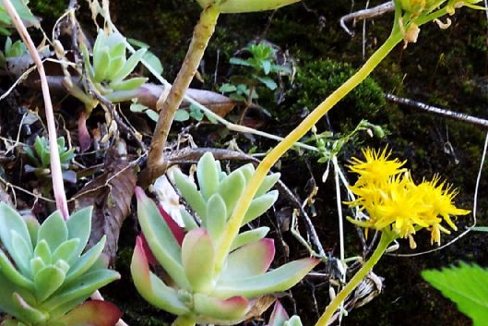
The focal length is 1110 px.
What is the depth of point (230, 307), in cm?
34.9
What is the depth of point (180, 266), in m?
0.361
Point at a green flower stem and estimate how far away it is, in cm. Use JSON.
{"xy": [300, 134], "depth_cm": 34.5}
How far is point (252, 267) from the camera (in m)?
0.375
